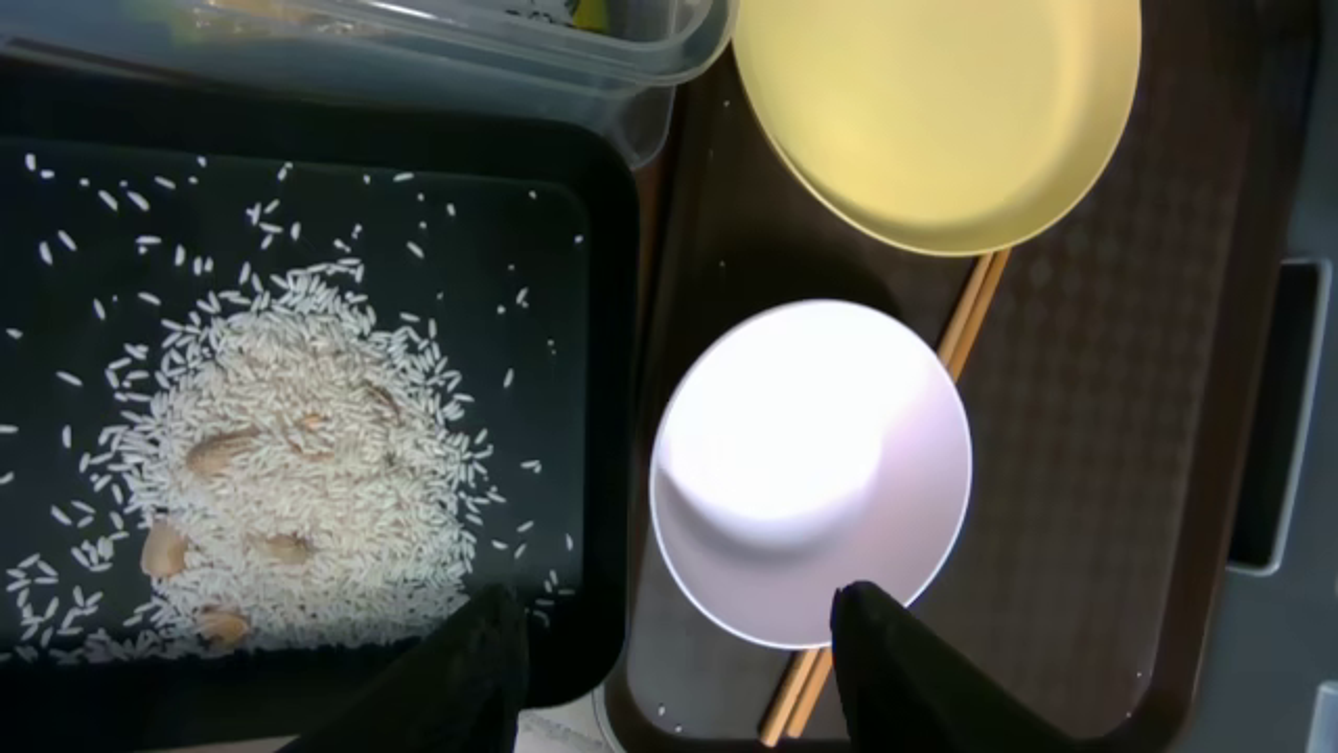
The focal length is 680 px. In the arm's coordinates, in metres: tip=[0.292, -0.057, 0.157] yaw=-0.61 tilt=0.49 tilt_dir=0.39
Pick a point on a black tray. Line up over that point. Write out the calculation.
Black tray: at (109, 128)
Spot straight below the gripper: (548, 449)
Gap right in the image ≈ -0.131 m
Gap up in the image ≈ 0.102 m
Image right, in the arm's axes = (cos(yaw), sin(yaw)) = (cos(-0.61), sin(-0.61)) = (0.820, -0.573)
Image up, in the arm's axes = (-sin(yaw), cos(yaw)) = (0.573, 0.820)
Move = gap right · image right + gap up · image up = -0.131 · (0.820, -0.573) + 0.102 · (0.573, 0.820) = (-0.049, 0.159) m
Goal = tip + move = (0.292, -0.057) + (-0.049, 0.159) = (0.243, 0.102) m
Length of the move = √((-0.049)² + 0.159²) = 0.166 m
Lined up to begin with (within 0.02 m)? 0.166 ≥ 0.02, so no
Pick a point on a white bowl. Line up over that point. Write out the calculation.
White bowl: at (810, 461)
Spot straight below the gripper: (548, 449)
Gap right in the image ≈ 0.106 m
Gap up in the image ≈ -0.008 m
Image right, in the arm's axes = (cos(yaw), sin(yaw)) = (cos(-0.61), sin(-0.61)) = (0.820, -0.573)
Image up, in the arm's axes = (-sin(yaw), cos(yaw)) = (0.573, 0.820)
Move = gap right · image right + gap up · image up = 0.106 · (0.820, -0.573) + (-0.008) · (0.573, 0.820) = (0.082, -0.067) m
Goal = tip + move = (0.292, -0.057) + (0.082, -0.067) = (0.374, -0.124) m
Length of the move = √(0.082² + (-0.067)²) = 0.106 m
Lined up to begin with (within 0.02 m)? 0.106 ≥ 0.02, so no
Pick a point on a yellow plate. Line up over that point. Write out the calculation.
Yellow plate: at (941, 105)
Spot straight below the gripper: (548, 449)
Gap right in the image ≈ 0.162 m
Gap up in the image ≈ 0.140 m
Image right, in the arm's axes = (cos(yaw), sin(yaw)) = (cos(-0.61), sin(-0.61)) = (0.820, -0.573)
Image up, in the arm's axes = (-sin(yaw), cos(yaw)) = (0.573, 0.820)
Move = gap right · image right + gap up · image up = 0.162 · (0.820, -0.573) + 0.140 · (0.573, 0.820) = (0.213, 0.022) m
Goal = tip + move = (0.292, -0.057) + (0.213, 0.022) = (0.505, -0.035) m
Length of the move = √(0.213² + 0.022²) = 0.214 m
Lined up to begin with (within 0.02 m)? 0.214 ≥ 0.02, so no
